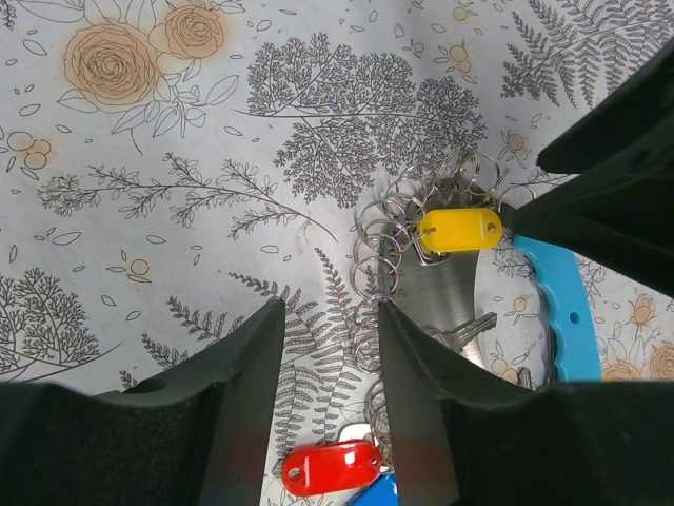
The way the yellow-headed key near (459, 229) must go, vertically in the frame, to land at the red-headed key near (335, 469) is down.
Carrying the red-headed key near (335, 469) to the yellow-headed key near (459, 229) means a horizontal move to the right in the frame.
